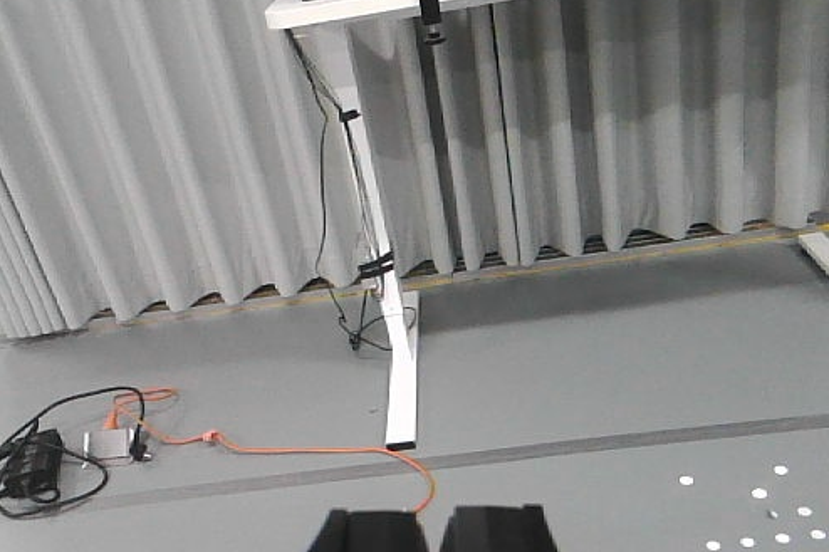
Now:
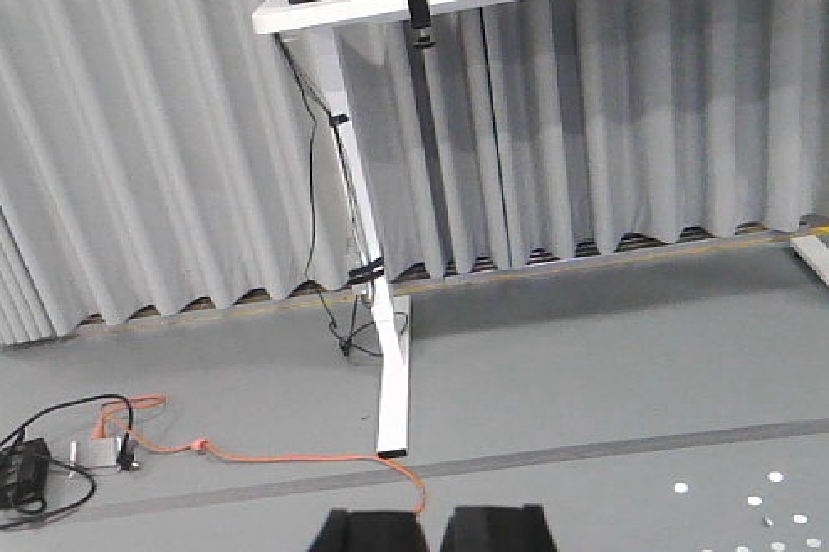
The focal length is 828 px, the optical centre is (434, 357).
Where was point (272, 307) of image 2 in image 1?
[282, 302]
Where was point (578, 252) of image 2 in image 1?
[586, 248]
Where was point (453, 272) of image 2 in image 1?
[462, 268]
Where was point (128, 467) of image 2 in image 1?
[140, 457]
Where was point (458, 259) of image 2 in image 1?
[467, 255]
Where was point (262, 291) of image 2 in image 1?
[272, 287]
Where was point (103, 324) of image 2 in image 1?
[114, 318]
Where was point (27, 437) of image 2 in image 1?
[41, 427]
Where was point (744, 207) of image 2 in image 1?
[751, 204]
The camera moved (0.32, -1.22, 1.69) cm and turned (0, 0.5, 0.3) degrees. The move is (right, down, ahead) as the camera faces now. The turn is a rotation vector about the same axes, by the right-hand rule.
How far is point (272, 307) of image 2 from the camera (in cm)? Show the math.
In image 1: (282, 302)
Lens distortion: small
With the camera's turn undone = (282, 302) rotated by (0, -0.5, -0.3) degrees = (274, 303)
Parallax in y = 303 − 307 = -4 px, too small to triangulate
Depth ≈ 231.5 cm
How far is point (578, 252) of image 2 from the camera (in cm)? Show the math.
In image 1: (586, 248)
Lens distortion: small
With the camera's turn undone = (586, 248) rotated by (0, -0.5, -0.3) degrees = (578, 247)
Parallax in y = 247 − 252 = -5 px, too small to triangulate
Depth ≈ 225.6 cm
